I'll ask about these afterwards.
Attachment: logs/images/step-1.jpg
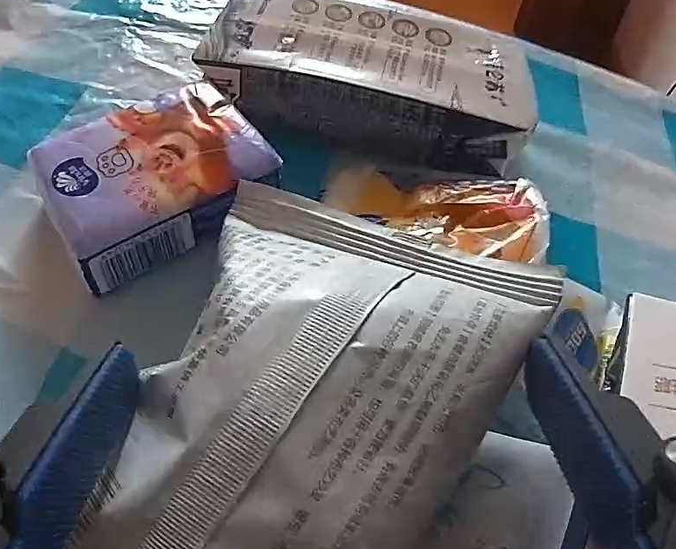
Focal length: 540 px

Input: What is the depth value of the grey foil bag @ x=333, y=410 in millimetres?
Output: 104
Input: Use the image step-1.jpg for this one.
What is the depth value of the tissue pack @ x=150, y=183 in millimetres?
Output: 154
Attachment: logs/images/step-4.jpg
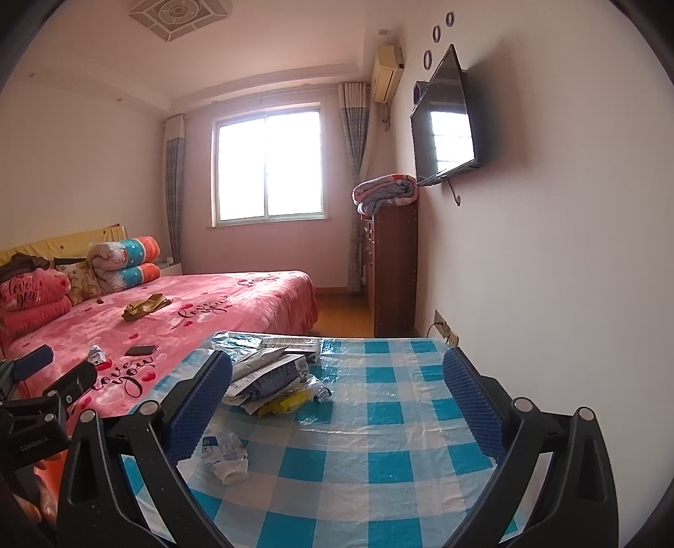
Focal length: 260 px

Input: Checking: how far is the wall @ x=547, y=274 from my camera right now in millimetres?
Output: 453
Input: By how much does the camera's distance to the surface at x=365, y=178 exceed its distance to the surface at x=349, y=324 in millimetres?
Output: 518
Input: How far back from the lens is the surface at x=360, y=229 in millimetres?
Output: 2725
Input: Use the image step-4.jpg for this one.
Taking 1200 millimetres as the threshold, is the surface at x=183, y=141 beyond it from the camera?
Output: yes
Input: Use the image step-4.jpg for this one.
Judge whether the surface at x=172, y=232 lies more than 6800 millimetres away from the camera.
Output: no
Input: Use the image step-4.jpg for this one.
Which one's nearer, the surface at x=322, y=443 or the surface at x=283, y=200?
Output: surface at x=322, y=443
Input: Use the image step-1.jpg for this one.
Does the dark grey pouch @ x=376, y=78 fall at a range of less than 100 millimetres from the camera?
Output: no
